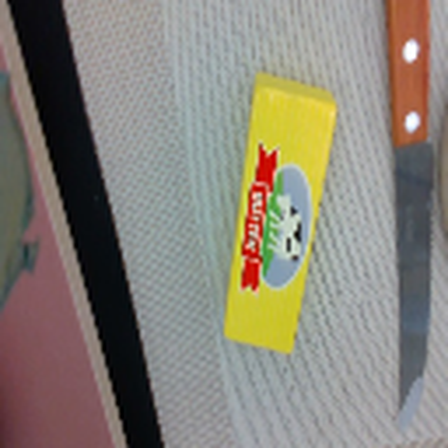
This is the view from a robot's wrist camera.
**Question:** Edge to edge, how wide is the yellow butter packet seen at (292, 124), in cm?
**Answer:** That'd be about 3.8 cm.

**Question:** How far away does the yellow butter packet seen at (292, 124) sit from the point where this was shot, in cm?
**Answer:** Somewhere near 19.7 cm.

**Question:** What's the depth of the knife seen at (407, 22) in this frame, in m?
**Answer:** I'd say 0.183 m.

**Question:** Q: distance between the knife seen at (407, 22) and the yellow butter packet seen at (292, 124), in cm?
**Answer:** Around 5.7 cm, point to point.

